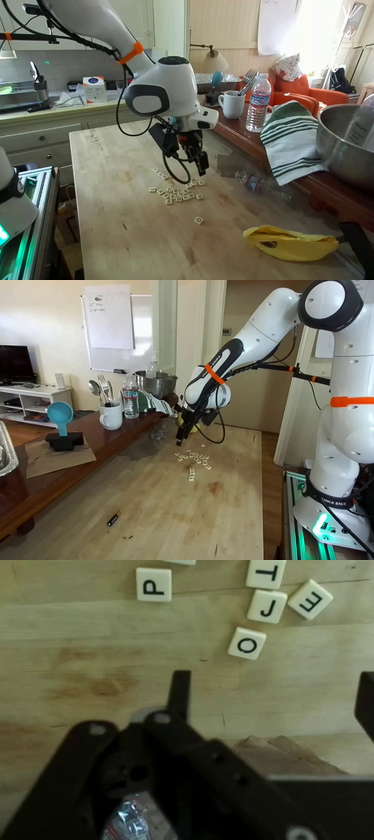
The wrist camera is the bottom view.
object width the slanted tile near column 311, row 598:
0.8 inches.
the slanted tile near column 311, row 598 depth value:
8.5 inches.
